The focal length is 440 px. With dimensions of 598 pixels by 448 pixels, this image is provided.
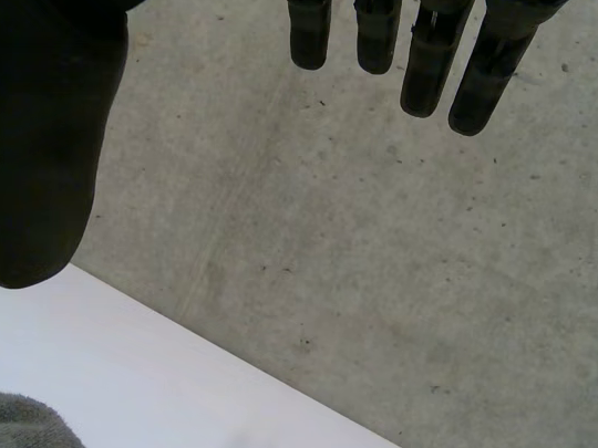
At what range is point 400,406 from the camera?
663 mm

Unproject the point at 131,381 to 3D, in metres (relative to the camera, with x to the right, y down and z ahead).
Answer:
(-0.219, 0.205, 0.564)

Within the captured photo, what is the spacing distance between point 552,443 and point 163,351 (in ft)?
1.895

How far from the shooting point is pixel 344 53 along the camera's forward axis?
65.6 cm

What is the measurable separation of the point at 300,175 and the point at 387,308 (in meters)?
0.241

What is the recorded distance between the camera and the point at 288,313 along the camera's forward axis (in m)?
0.692

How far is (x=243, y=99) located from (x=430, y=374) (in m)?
0.512

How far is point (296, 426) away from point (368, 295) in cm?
21.4

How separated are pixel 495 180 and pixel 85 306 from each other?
25.23 inches

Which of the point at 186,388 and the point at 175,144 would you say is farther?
the point at 175,144

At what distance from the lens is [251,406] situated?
0.615 metres

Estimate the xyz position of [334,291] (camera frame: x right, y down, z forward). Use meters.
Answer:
(0.055, 0.104, 0.675)

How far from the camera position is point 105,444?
1.530ft

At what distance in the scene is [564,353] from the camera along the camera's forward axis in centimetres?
61.6

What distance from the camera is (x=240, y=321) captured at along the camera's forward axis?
0.709m

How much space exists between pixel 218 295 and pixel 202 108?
0.307 meters

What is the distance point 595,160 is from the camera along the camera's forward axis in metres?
0.595

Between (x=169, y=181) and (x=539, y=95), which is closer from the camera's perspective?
(x=539, y=95)

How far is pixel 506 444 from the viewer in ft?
2.089

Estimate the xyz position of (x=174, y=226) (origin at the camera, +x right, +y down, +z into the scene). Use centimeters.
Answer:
(-20.8, 0.4, 72.6)

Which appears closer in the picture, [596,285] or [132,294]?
[596,285]
